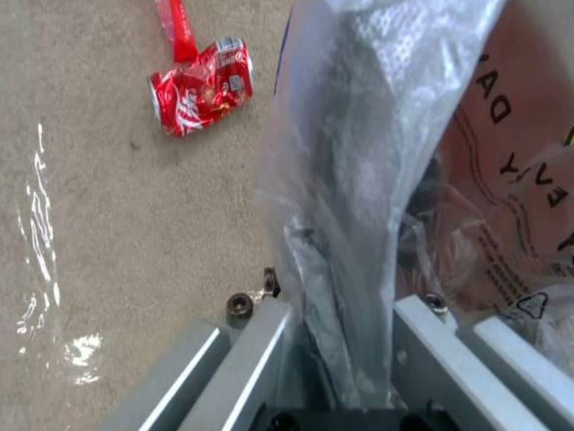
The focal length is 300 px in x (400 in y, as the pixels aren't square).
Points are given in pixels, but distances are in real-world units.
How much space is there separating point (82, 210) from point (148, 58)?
163mm

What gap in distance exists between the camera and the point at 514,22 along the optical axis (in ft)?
0.419

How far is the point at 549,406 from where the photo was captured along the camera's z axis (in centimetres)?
6.3

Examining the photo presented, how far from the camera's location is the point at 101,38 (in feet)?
1.180

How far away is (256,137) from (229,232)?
110mm

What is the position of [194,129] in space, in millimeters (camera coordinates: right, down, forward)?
(-120, -84, 382)

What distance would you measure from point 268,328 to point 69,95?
15.27 inches

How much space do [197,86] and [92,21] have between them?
0.449 feet

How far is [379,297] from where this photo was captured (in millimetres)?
87

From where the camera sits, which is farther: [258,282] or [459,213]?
[258,282]

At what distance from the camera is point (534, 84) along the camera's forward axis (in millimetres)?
132

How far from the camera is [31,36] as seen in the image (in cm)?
33.5

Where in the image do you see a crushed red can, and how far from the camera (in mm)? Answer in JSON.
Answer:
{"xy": [202, 86], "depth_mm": 376}

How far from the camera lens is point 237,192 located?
0.415 m

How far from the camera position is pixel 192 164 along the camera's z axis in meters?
0.395

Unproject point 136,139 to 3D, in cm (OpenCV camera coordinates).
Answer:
(-19.0, -7.2, 37.1)

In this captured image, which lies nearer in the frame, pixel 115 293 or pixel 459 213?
pixel 459 213

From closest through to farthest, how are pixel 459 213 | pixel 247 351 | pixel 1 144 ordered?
1. pixel 247 351
2. pixel 459 213
3. pixel 1 144
